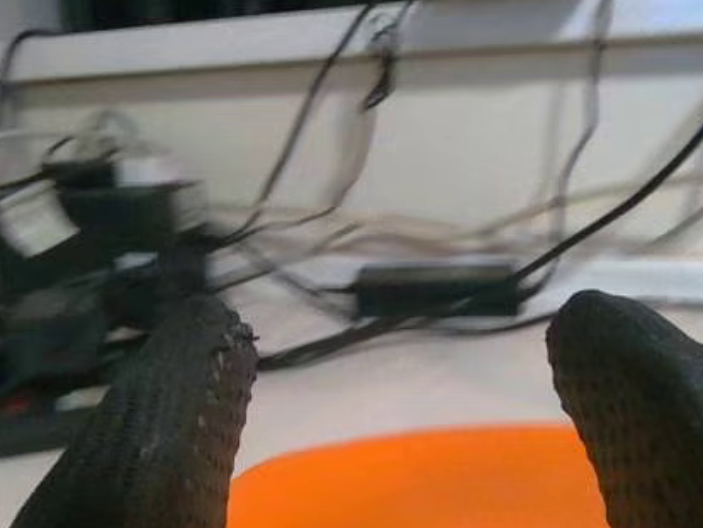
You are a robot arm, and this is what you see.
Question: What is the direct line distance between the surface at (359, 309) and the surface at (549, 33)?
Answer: 25.5 cm

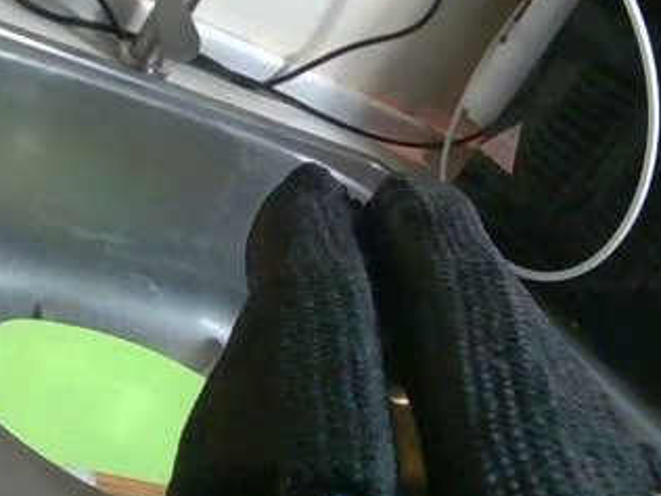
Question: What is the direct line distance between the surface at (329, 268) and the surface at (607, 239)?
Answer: 65.5 cm

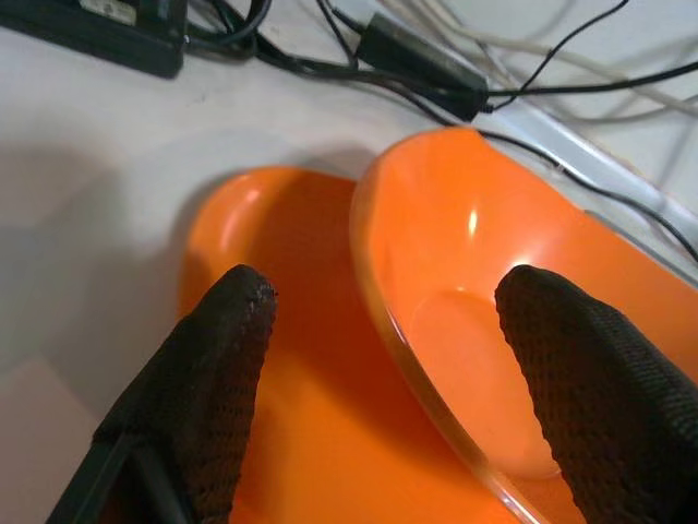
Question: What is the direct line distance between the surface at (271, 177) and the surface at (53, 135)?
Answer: 9.5 cm

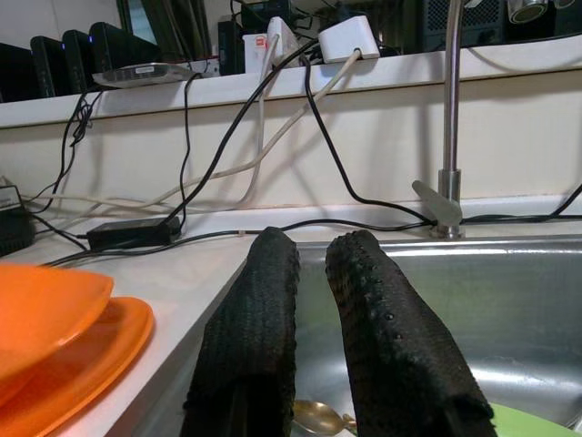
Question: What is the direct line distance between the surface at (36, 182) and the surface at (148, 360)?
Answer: 52.7 cm

